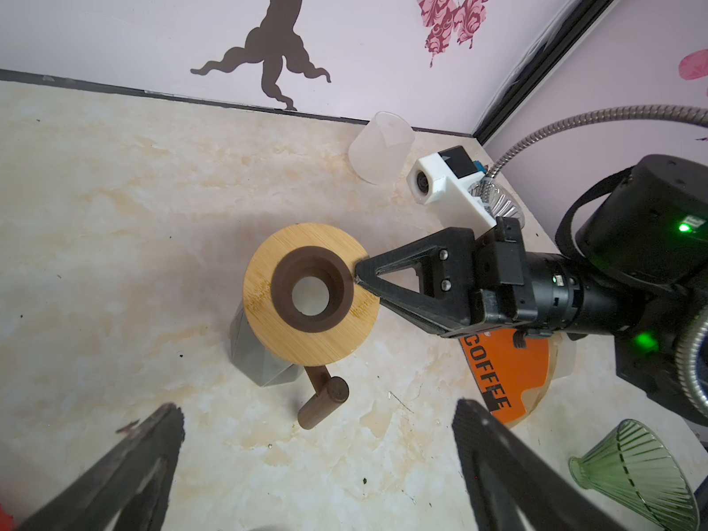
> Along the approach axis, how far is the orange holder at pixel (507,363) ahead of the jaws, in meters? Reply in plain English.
Along the gripper's pointing direction, the orange holder at pixel (507,363) lies ahead of the fingertips by 0.198 meters.
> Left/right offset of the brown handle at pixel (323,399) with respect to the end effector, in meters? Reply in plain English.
The lateral shift required before the jaws line up with the brown handle at pixel (323,399) is 0.008 meters right.
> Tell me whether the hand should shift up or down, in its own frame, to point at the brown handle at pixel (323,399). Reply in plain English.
In gripper coordinates, the vertical direction toward the brown handle at pixel (323,399) is down.
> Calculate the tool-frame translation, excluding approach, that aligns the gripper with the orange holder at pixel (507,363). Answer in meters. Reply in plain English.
The alignment correction needed for the orange holder at pixel (507,363) in gripper coordinates is 0.233 meters right and 0.185 meters down.
